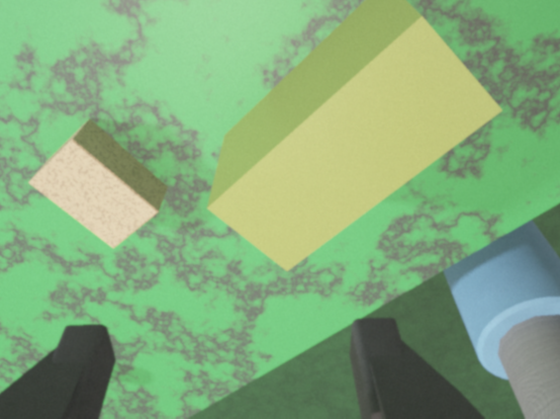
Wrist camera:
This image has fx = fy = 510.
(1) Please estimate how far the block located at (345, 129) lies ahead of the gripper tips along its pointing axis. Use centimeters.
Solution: 11.3 cm or so.
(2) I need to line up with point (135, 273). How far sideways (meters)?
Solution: Approximately 0.086 m left.
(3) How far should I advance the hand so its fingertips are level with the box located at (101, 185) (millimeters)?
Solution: Something like 169 mm.
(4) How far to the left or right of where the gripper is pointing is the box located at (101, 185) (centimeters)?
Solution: My estimate is 8.7 cm left.
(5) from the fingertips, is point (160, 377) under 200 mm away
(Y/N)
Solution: N
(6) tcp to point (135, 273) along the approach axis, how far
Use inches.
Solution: About 7.8 in.
